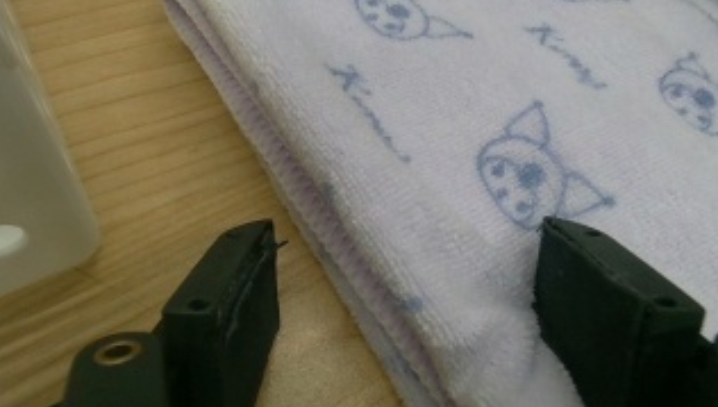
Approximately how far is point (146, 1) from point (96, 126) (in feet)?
0.162

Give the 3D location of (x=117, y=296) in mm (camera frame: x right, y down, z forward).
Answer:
(-51, 20, 102)

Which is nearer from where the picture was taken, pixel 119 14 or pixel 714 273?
pixel 714 273

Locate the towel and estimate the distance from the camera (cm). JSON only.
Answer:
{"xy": [512, 148], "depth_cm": 9.8}

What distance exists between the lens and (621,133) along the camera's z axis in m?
0.106

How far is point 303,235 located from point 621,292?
0.069 m

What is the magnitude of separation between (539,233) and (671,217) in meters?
0.030

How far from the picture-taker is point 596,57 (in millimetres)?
120

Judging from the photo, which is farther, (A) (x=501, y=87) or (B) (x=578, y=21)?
(B) (x=578, y=21)

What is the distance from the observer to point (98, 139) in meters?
0.122

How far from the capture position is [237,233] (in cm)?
8.7

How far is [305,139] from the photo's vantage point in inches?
3.43

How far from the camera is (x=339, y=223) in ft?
0.293

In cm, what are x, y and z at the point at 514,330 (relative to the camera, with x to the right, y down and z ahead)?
(2.6, 2.1, 8.0)

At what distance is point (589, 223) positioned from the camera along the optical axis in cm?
9.3

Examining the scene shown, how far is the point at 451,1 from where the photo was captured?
0.118 metres

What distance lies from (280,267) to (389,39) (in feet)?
0.179

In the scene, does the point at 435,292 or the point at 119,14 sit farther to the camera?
the point at 119,14
